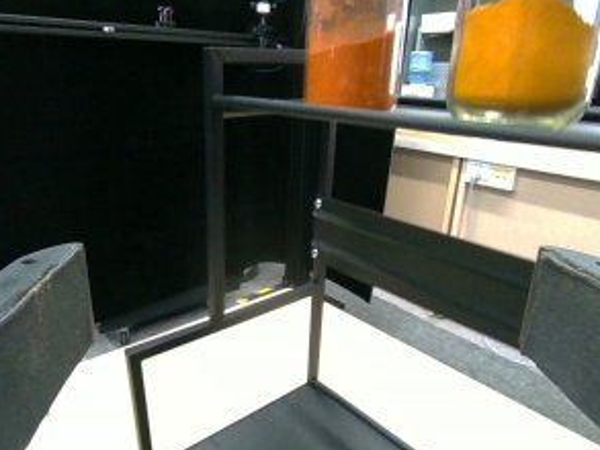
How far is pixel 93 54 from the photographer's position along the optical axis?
3.592ft

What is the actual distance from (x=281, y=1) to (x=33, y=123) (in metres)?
0.784

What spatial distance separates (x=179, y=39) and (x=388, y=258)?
3.658 feet

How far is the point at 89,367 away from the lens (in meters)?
0.465

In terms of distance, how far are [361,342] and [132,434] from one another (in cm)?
28.3

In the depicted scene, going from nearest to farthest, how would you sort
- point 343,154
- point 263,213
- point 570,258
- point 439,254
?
1. point 570,258
2. point 439,254
3. point 343,154
4. point 263,213

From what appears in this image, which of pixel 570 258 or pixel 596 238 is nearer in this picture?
pixel 570 258

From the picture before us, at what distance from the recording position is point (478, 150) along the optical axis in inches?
59.75

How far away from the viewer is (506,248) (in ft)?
5.105

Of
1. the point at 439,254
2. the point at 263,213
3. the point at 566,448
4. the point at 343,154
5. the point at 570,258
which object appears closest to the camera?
the point at 570,258

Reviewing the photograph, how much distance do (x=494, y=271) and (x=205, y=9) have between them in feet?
4.172

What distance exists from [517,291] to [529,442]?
0.724ft

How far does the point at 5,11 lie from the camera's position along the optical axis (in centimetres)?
96.5

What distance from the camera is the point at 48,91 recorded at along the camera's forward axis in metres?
1.037

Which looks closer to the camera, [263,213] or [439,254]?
[439,254]

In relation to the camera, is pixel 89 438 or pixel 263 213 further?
pixel 263 213

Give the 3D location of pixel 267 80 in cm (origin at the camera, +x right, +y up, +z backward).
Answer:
(-11.6, 49.6, -152.6)

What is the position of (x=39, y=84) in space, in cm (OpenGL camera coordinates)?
(-62.8, 33.9, -102.1)

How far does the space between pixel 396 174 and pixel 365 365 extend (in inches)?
53.64

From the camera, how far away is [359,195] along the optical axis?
1.158m

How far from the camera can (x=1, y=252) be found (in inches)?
40.99

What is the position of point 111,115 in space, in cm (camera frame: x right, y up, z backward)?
(-50.5, 29.4, -115.1)

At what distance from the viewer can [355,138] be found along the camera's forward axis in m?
1.091
